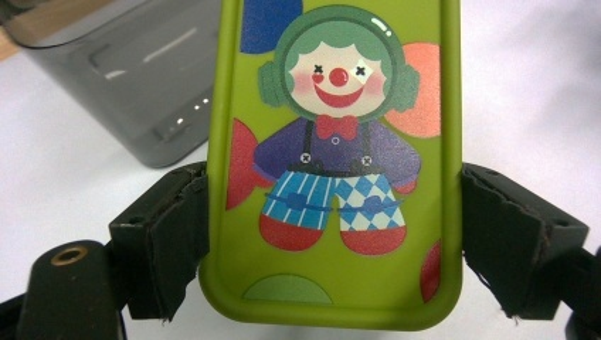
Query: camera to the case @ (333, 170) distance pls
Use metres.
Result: That's 0.087 m.
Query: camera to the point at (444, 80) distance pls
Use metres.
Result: That's 0.088 m.
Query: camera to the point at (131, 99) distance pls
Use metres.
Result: That's 0.147 m.
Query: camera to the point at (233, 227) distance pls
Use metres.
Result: That's 0.088 m.
